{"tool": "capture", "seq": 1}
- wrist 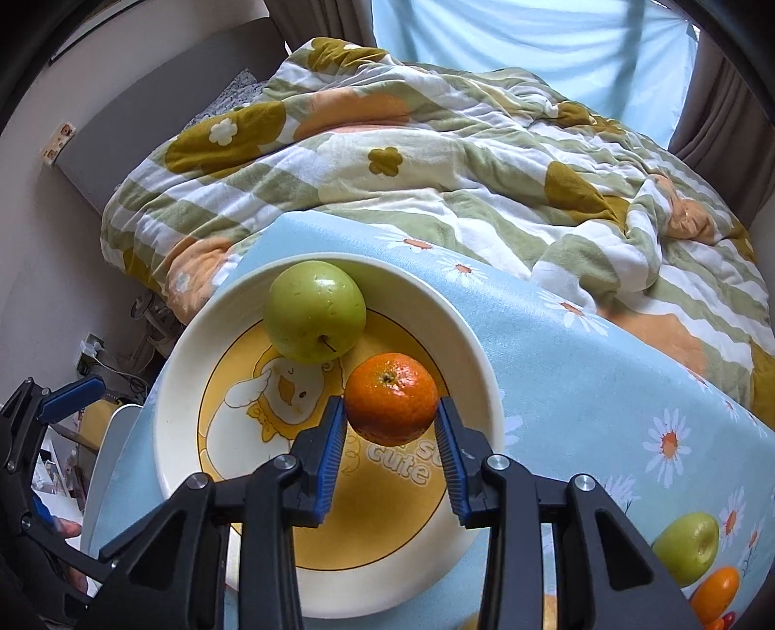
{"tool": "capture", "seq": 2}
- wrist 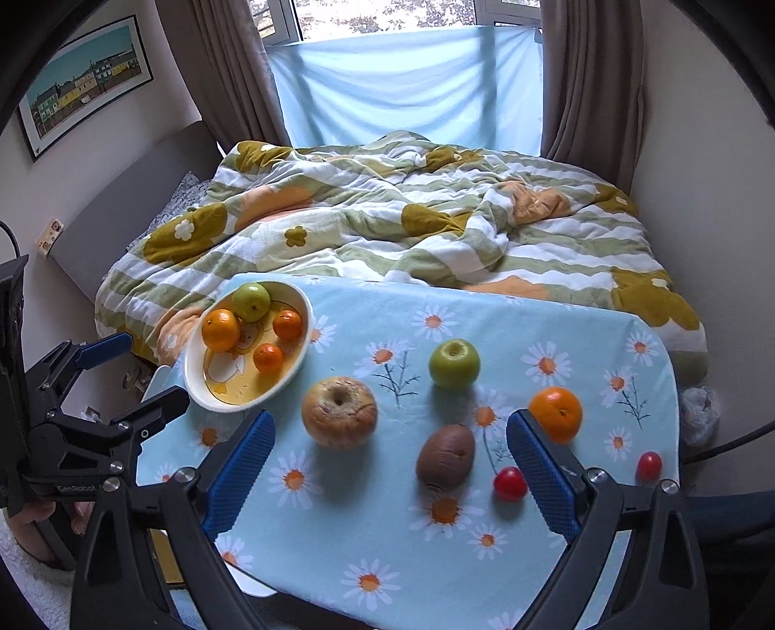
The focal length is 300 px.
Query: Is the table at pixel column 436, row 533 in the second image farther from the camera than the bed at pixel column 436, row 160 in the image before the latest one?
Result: No.
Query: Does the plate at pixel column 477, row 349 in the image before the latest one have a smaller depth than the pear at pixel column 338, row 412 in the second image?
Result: Yes.
